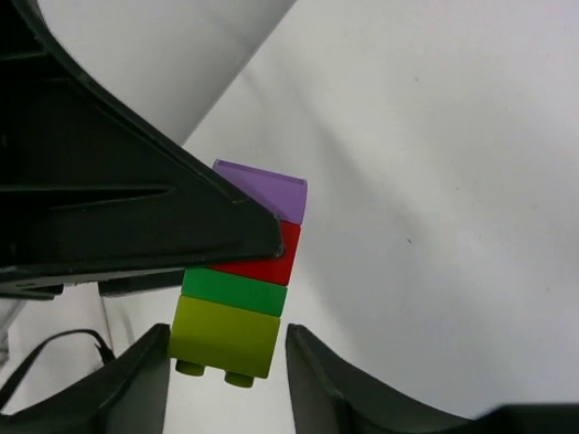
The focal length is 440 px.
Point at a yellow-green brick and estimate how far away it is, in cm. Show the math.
Position in the image: (224, 337)
Opposite edges: (172, 331), (273, 355)
Span in pixels = √((273 - 172)² + (355 - 331)²) = 104 px
Physical span ≈ 3.1 cm
Depth = focal length × physical span / span in pixels = 440 × 3.1 / 104 = 13.1 cm
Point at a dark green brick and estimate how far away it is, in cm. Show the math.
Position in the image: (204, 284)
Opposite edges: (184, 280), (283, 302)
Span in pixels = √((283 - 184)² + (302 - 280)²) = 101 px
Physical span ≈ 3.1 cm
Depth = focal length × physical span / span in pixels = 440 × 3.1 / 101 = 13.5 cm
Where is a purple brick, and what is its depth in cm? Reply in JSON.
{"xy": [278, 192], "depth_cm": 13.6}
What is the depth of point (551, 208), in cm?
22.4
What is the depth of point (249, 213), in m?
0.128
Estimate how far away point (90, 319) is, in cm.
52.9
